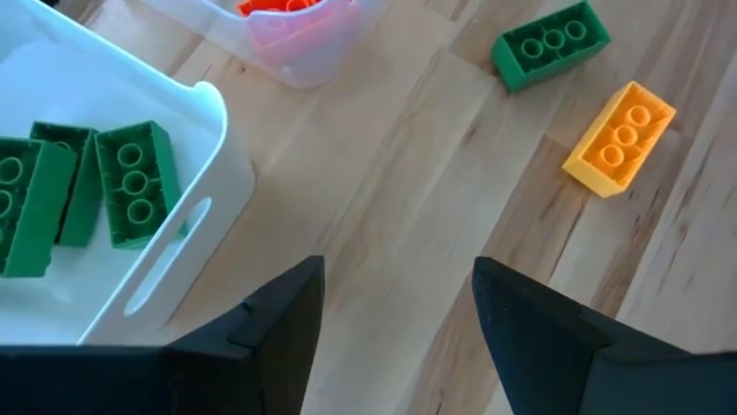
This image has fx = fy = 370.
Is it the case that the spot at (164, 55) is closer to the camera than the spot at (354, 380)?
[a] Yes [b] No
[b] No

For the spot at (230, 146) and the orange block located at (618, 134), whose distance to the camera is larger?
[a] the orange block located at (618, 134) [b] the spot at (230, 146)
[a] the orange block located at (618, 134)

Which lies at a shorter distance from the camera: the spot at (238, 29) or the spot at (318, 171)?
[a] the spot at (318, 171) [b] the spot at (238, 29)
[b] the spot at (238, 29)

